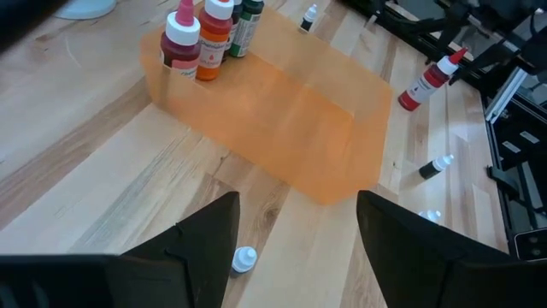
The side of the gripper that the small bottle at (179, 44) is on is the left.
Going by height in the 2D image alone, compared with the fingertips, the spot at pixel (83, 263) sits lower.
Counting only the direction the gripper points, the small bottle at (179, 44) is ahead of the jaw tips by 0.157 metres.
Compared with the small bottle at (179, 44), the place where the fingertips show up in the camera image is lower.
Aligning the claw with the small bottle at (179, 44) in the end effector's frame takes 0.092 metres to the left and 0.066 metres up.
